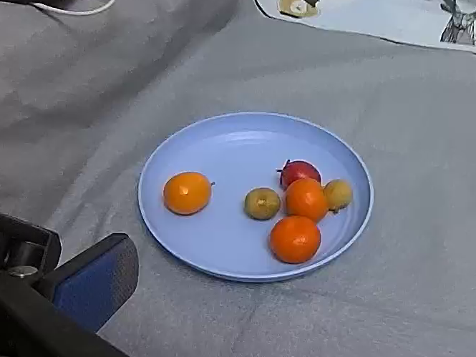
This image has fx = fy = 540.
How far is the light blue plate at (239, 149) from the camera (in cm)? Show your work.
Actual size ≈ 19.1 cm
Edges: (139, 197), (372, 197)
Size in pixels = 372 - 139 = 233 px
Distance from the camera = focal length * actual size / size in pixels = 540 * 19.1 / 233 = 44.3 cm
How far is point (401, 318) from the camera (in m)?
0.360
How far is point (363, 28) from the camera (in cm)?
71.3
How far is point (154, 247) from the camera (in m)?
0.393
